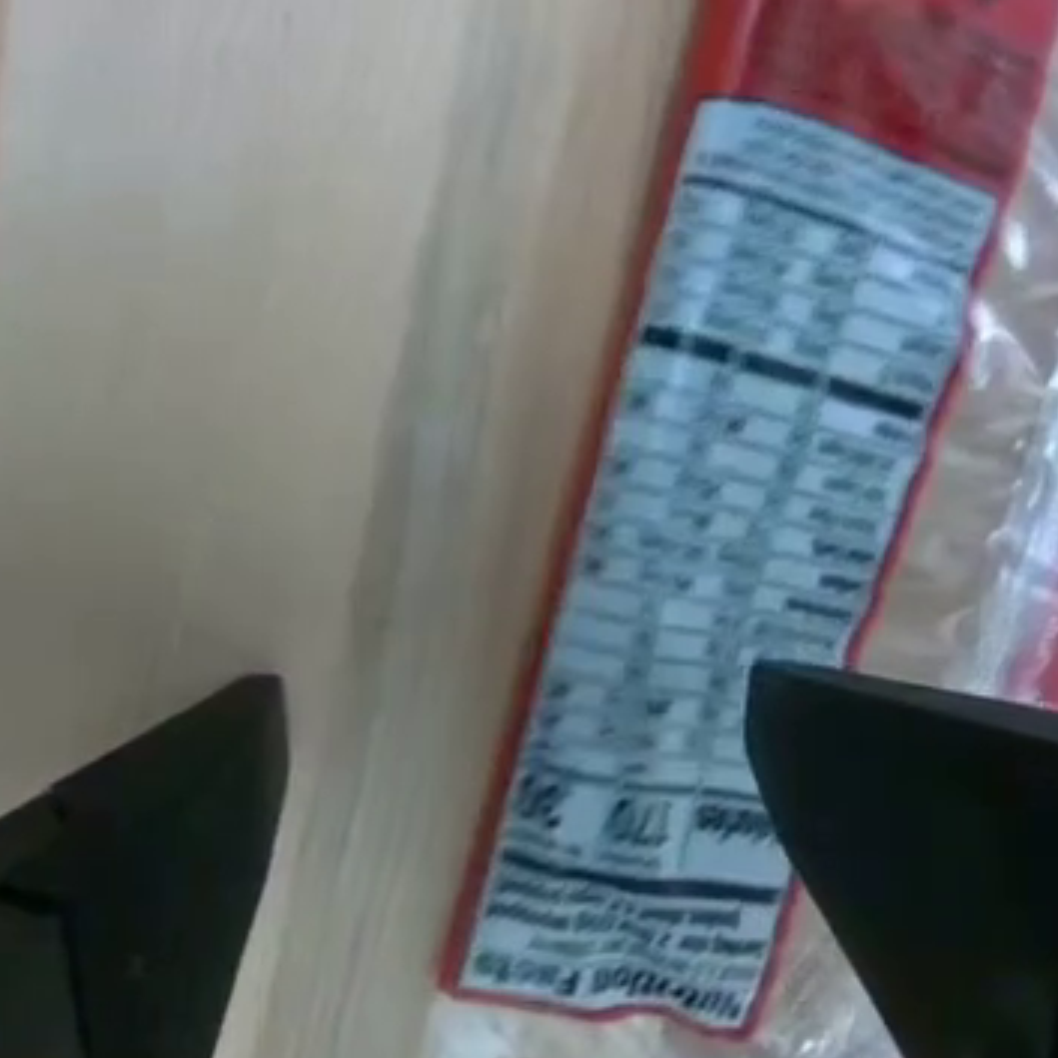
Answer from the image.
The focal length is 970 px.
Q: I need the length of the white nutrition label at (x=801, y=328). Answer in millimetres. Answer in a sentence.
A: Measured along its longest side, the white nutrition label at (x=801, y=328) is about 105 mm.
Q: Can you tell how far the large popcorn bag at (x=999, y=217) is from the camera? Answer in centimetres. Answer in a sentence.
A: The large popcorn bag at (x=999, y=217) is at a depth of 11.5 cm.
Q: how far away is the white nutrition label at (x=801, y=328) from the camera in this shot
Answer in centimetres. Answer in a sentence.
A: The camera sees the white nutrition label at (x=801, y=328) at a depth of 10.8 cm.
